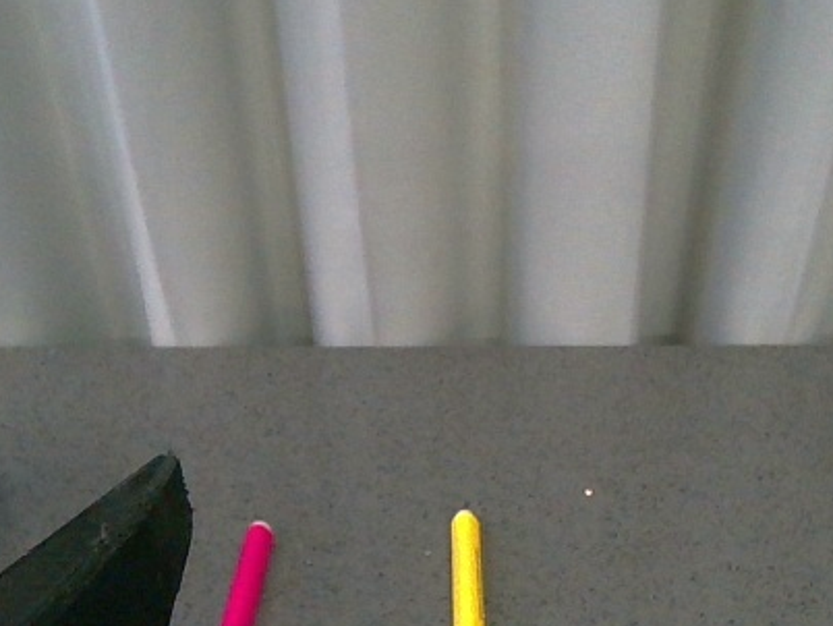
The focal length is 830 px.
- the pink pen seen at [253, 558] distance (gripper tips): 37.7 cm
